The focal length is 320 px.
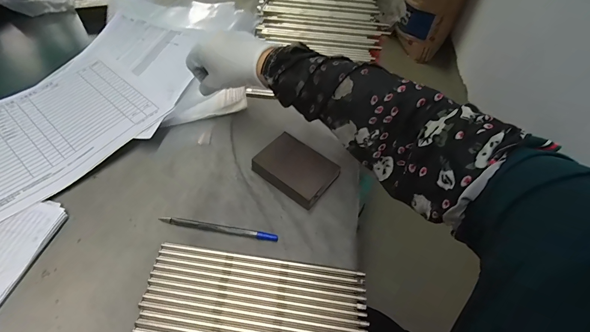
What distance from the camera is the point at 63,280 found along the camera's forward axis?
0.33 metres

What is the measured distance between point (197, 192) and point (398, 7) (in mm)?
660

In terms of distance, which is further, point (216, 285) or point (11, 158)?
point (11, 158)

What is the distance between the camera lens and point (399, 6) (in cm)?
75.7

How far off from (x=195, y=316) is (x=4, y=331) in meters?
0.18

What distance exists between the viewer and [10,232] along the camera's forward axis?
1.162 ft

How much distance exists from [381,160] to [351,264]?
0.408 ft

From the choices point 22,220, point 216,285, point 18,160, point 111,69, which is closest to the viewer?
point 216,285

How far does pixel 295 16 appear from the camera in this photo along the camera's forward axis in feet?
2.18

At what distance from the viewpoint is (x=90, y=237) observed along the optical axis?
0.36 meters

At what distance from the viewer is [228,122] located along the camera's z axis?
473 mm

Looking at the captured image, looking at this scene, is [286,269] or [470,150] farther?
[286,269]

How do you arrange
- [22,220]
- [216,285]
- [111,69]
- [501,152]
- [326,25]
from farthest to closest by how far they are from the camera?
[326,25] > [111,69] > [22,220] > [216,285] > [501,152]

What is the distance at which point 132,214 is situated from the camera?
0.38 m

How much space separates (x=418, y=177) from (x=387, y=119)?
0.06 meters

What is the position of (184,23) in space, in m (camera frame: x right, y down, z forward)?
(-0.220, -0.284, 0.630)

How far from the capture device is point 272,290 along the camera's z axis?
0.33 metres

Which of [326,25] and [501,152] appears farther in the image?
[326,25]

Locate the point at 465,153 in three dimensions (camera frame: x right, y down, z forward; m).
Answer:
(0.134, -0.010, 0.248)

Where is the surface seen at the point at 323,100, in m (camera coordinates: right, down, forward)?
(0.029, -0.066, 0.320)

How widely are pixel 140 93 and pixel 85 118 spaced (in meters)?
0.08

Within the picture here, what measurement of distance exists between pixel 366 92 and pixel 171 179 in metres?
0.27

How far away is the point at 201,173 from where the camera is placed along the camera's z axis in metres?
0.42
